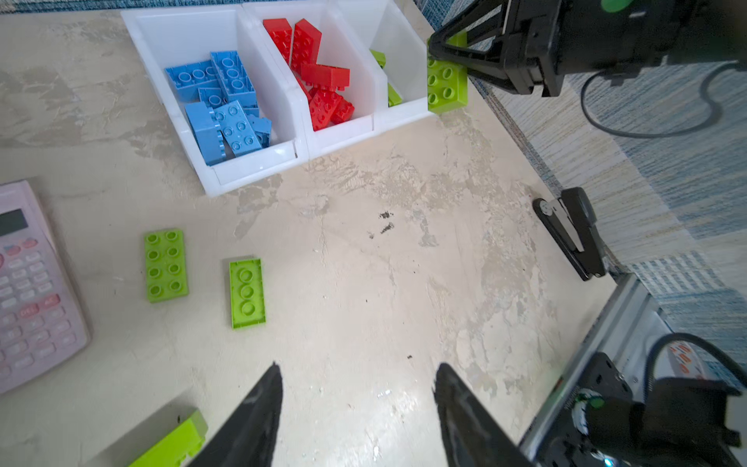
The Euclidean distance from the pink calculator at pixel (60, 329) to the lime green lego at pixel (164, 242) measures 9.5 centimeters.
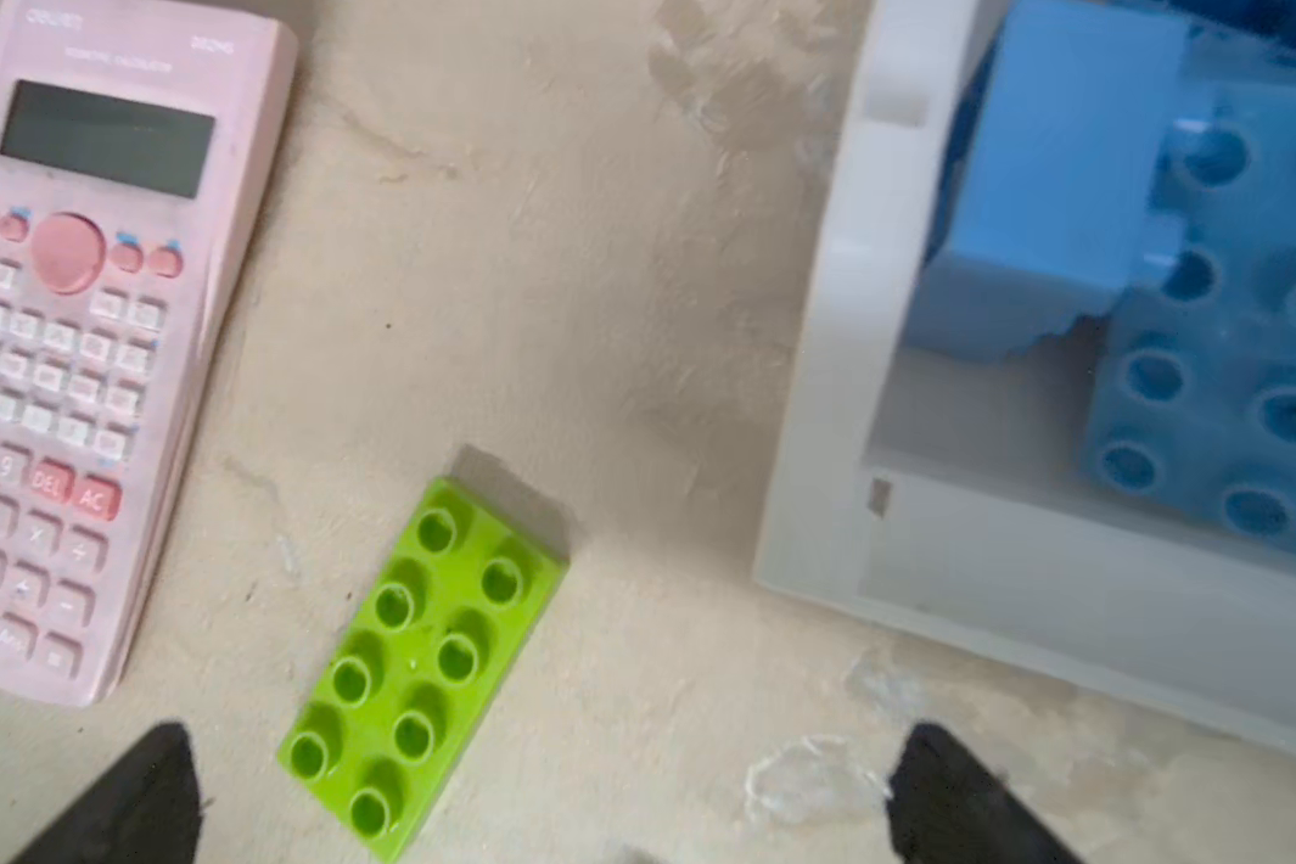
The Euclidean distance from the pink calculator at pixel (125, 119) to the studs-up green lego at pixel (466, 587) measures 13.0 centimeters.
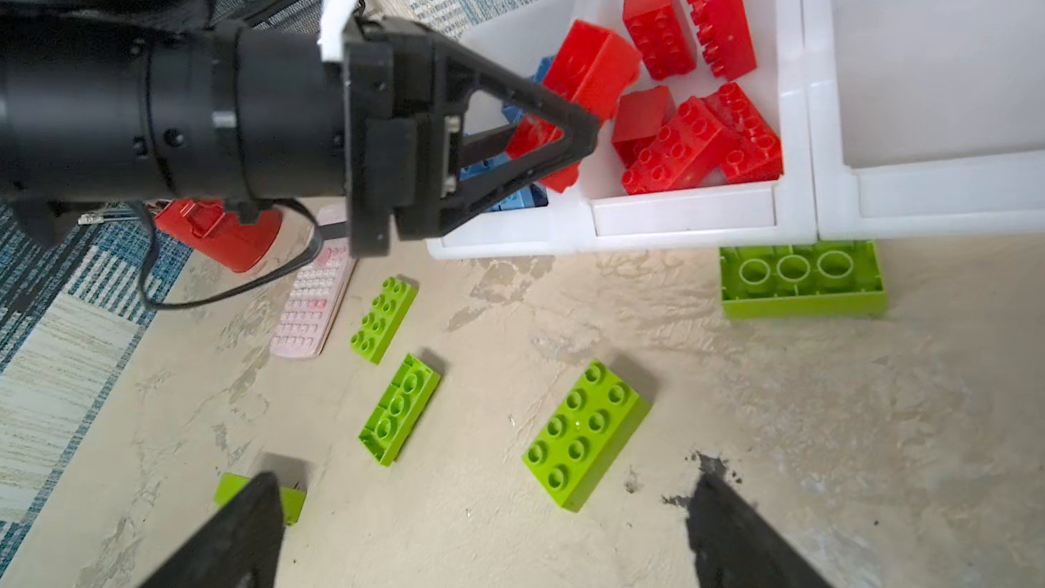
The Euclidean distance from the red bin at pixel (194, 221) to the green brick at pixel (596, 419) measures 49.0 centimeters.
